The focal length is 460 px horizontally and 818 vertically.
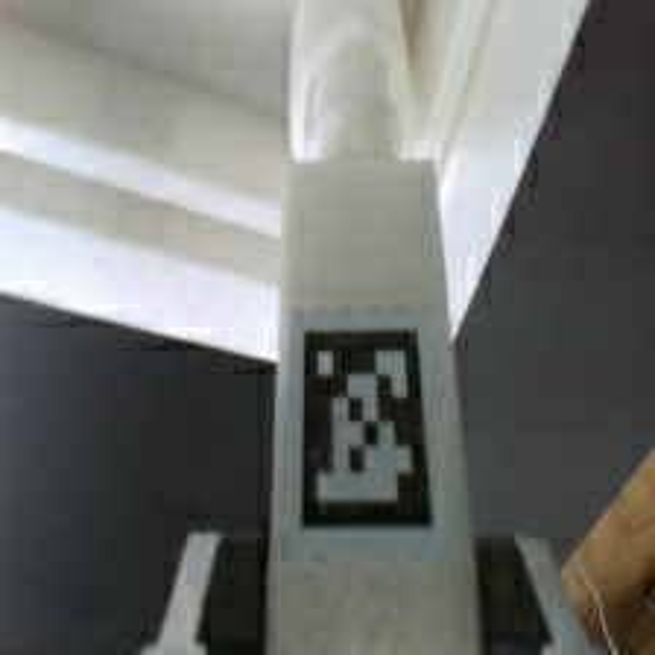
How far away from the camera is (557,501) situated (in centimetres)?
25.9

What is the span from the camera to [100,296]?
5.54 inches

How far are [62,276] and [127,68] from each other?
0.039m

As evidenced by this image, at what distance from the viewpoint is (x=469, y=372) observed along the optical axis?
210 mm

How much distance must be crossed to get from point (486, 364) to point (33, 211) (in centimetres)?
17.4

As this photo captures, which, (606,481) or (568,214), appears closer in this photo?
(568,214)

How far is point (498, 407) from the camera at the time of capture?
0.221 meters

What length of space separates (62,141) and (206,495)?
0.141 metres

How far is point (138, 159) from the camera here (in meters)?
0.126

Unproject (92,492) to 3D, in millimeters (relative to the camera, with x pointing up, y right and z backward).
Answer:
(-49, -121, -235)

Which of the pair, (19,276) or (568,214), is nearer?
(19,276)

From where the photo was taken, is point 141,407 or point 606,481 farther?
point 606,481

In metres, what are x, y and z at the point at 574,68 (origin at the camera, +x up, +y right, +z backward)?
(0.046, 0.079, -0.150)

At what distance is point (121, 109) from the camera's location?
0.421ft

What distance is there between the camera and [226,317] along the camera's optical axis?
0.146 meters

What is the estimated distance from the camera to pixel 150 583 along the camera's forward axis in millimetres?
276

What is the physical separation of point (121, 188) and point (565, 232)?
0.516 feet
